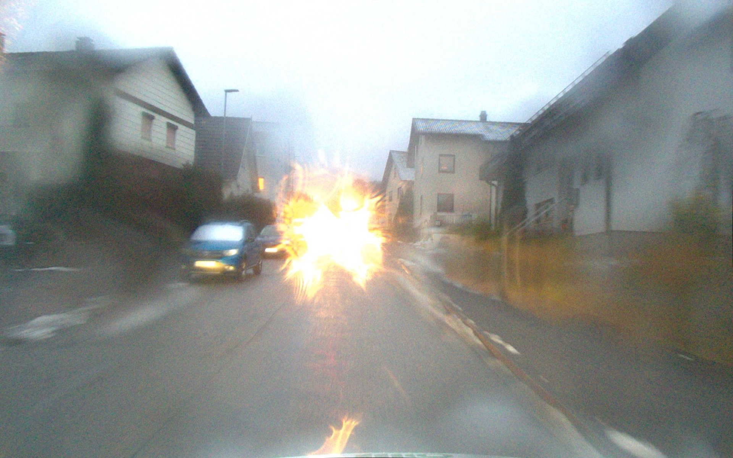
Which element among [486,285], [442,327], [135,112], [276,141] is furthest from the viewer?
[276,141]

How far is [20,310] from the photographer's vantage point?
10122mm

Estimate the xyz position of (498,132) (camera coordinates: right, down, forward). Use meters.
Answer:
(9.44, -6.64, 46.10)

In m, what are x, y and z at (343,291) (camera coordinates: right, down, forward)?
(-0.66, 1.45, 14.23)

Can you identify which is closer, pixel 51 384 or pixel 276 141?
pixel 51 384

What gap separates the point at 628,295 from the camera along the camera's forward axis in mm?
9143

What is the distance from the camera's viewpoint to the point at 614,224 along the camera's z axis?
14356 millimetres

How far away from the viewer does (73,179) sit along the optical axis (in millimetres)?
17659

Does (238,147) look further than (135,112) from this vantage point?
Yes

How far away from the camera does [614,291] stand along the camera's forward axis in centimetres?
968

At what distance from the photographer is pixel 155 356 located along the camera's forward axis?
7.20 m

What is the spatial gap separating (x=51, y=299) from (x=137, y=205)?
16822 mm

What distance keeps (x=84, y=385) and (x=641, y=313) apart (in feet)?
23.4

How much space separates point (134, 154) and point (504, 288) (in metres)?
19.0

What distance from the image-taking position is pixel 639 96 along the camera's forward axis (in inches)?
555

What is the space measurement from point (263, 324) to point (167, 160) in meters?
22.2

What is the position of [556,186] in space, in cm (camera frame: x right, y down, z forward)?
(559, -114, 1878)

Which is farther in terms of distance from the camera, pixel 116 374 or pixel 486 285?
pixel 486 285

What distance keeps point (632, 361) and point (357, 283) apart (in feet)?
34.1

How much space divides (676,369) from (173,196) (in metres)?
25.0

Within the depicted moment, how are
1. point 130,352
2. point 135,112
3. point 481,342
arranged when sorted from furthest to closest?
point 135,112, point 481,342, point 130,352

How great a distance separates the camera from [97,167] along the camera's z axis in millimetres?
18271

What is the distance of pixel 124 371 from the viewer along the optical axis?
6.48 metres
